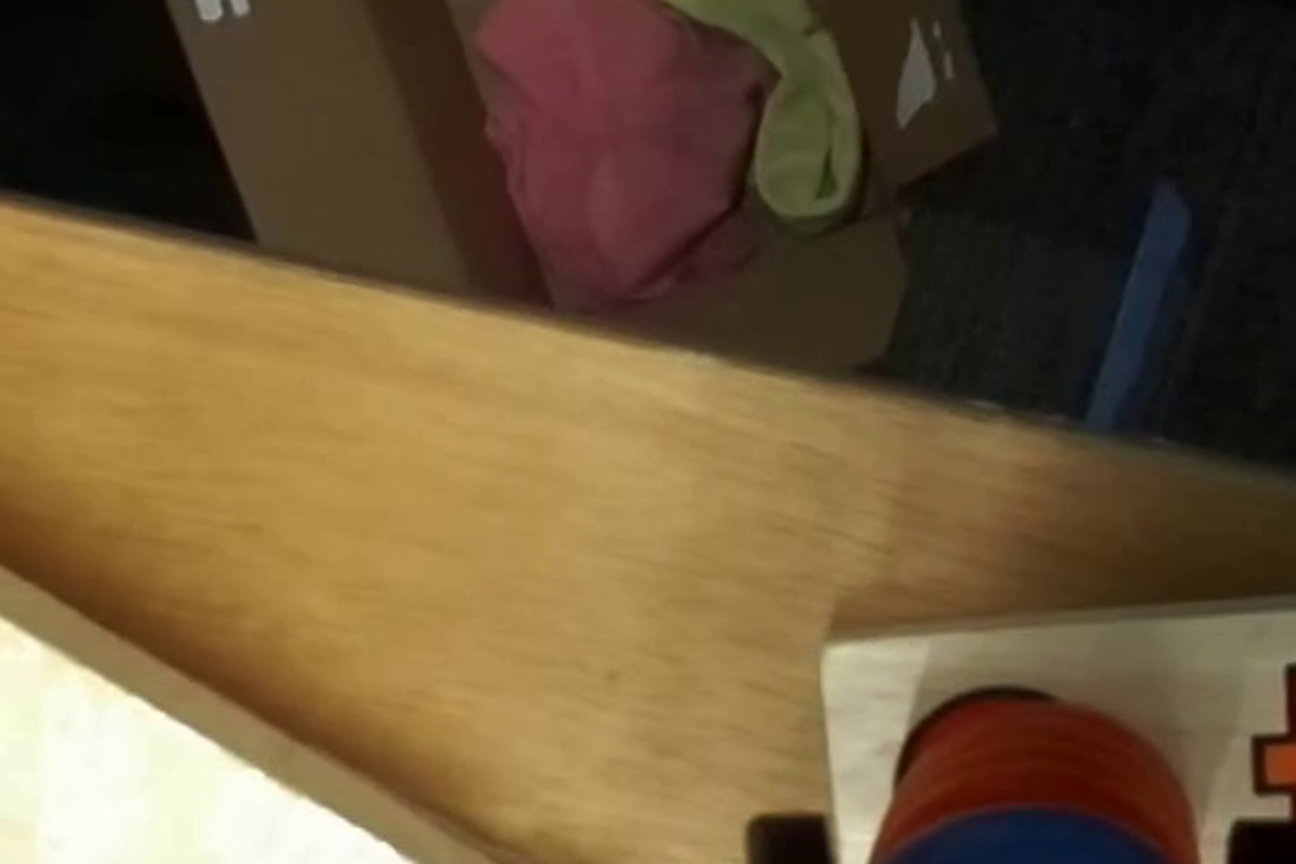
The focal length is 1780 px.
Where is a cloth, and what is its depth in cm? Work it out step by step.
Position in the image: (624, 93)
Endpoints: (505, 161), (762, 70)
Apparent size = √((762 − 505)² + (161 − 70)²) = 273 px
Physical size ≈ 15.9 cm
Depth = focal length × physical size / apparent size = 1780 × 15.9 / 273 = 103.7 cm
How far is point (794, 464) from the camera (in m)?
0.230
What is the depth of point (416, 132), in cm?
93.5
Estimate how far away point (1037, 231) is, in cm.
103.6
